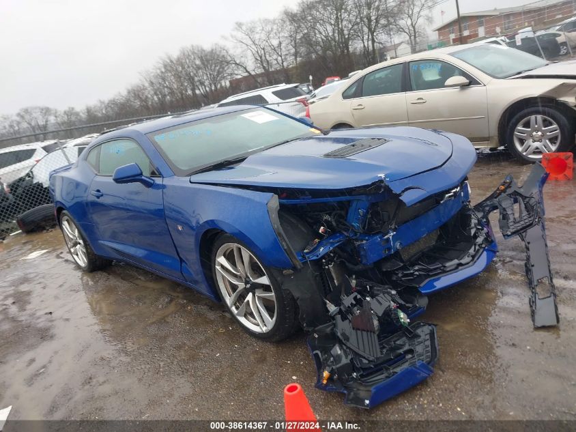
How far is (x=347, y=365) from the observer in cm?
205

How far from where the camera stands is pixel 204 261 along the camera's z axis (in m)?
2.96

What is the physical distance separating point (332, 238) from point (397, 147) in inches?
33.3

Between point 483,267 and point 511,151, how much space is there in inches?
140

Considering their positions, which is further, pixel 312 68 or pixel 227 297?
pixel 312 68

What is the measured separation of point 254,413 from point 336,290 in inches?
30.8

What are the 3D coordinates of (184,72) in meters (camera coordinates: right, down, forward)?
(-15.42, -21.47, 63.11)

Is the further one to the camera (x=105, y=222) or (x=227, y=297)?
(x=105, y=222)

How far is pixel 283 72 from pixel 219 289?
173ft

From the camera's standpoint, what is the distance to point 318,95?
16031 millimetres

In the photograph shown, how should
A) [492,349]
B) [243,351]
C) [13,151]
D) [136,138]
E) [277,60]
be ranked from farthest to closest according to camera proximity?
[277,60], [13,151], [136,138], [243,351], [492,349]

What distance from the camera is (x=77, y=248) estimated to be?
5.10m

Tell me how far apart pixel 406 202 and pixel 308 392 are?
1.15 m

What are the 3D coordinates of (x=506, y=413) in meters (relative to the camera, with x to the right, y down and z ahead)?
(0.96, 0.87, 1.86)

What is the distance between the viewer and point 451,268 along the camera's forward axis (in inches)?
101

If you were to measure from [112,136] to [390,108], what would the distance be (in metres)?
4.08

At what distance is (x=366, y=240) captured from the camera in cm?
236

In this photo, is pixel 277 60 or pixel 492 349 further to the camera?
pixel 277 60

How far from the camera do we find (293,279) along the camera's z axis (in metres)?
2.39

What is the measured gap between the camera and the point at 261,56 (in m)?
60.4

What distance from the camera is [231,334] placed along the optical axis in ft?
10.0

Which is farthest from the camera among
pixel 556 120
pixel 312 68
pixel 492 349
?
pixel 312 68

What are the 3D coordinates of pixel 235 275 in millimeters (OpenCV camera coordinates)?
(-352, 395, 2817)
